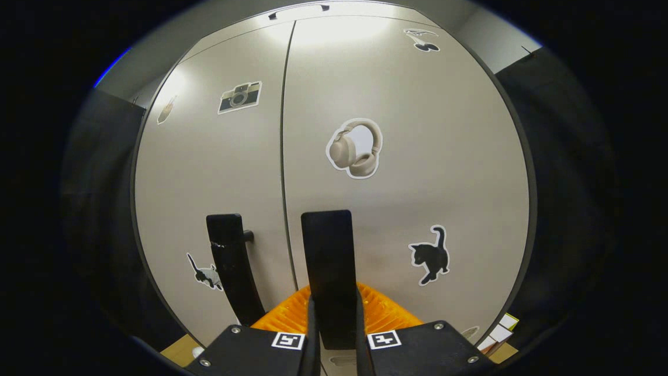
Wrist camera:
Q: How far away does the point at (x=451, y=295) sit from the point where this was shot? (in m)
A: 0.134 m.
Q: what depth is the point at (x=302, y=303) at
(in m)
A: 0.104 m.
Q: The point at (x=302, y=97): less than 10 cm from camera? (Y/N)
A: N.
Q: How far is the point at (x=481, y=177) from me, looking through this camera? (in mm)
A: 141 mm.
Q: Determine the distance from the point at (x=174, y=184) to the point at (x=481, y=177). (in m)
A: 0.324 m.
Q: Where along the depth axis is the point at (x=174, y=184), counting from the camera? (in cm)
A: 15.5 cm.
